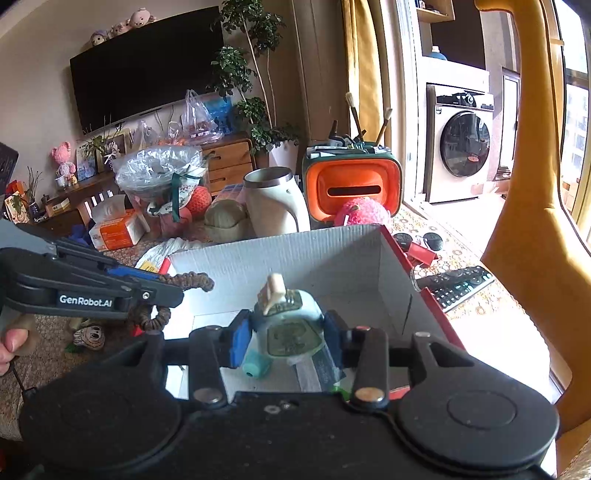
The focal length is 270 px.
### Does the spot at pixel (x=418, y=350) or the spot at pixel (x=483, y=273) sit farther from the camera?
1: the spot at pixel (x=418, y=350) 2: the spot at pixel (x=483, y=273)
2: the spot at pixel (x=483, y=273)

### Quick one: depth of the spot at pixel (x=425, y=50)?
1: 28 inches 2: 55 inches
2: 55 inches

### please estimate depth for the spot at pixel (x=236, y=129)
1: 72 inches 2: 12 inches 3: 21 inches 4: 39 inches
1: 72 inches

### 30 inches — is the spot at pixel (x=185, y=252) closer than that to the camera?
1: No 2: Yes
2: Yes

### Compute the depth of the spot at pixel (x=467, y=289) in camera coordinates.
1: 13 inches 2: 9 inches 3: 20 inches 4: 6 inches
1: 13 inches

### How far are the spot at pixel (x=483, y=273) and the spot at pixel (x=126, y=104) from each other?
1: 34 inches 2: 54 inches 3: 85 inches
3: 85 inches

